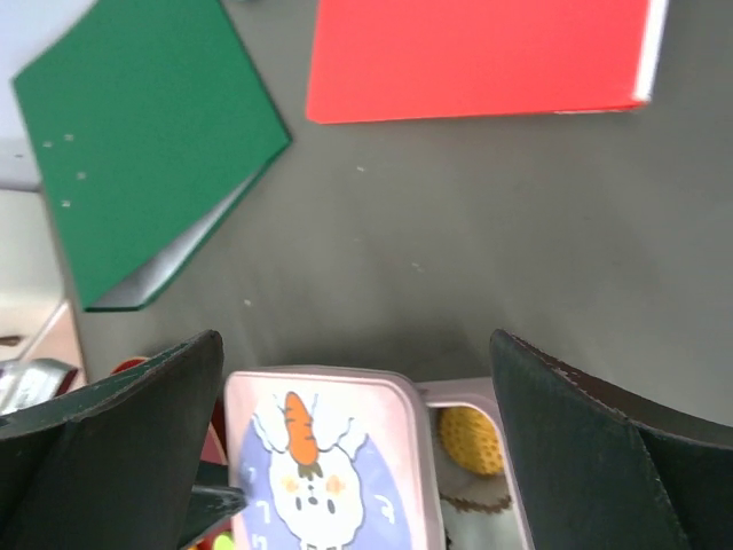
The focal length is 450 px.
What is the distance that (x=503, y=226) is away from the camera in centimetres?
26.8

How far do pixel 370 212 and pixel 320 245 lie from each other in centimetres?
5.4

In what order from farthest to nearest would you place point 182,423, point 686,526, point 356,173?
point 356,173
point 182,423
point 686,526

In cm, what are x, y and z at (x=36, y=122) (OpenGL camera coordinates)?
(-37.4, 17.7, -50.2)

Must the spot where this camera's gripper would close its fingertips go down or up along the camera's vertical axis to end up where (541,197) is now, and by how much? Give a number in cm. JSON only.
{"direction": "up", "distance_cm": 6.6}

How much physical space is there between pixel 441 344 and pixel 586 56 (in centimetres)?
17.9

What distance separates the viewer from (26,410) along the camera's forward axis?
8.3 centimetres

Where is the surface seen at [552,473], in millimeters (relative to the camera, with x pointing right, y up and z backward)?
(43, -45, -102)

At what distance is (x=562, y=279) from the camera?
0.249m

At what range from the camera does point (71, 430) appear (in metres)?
0.072

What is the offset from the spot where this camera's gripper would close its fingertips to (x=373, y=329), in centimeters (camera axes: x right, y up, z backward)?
(0.9, -1.7, -17.9)

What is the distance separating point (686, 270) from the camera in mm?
215

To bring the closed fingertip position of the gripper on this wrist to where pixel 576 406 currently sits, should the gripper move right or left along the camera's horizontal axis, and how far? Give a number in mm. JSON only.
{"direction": "right", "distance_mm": 46}

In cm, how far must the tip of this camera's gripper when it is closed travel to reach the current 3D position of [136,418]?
7.3

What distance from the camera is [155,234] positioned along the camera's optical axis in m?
0.417

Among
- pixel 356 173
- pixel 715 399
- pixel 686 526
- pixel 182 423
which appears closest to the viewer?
pixel 686 526

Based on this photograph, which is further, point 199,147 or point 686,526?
point 199,147

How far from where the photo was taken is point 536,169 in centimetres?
25.5

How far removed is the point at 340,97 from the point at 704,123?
0.224m

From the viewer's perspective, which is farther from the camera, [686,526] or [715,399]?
[715,399]

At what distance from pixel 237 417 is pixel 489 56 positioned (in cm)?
29.1

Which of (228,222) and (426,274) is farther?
(228,222)

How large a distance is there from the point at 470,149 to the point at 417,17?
0.287 ft

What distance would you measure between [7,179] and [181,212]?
1.541 ft

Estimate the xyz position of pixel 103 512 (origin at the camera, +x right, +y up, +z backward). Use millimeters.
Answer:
(-48, -42, -80)

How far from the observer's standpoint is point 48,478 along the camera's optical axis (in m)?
0.066

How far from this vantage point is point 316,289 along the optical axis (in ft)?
1.181
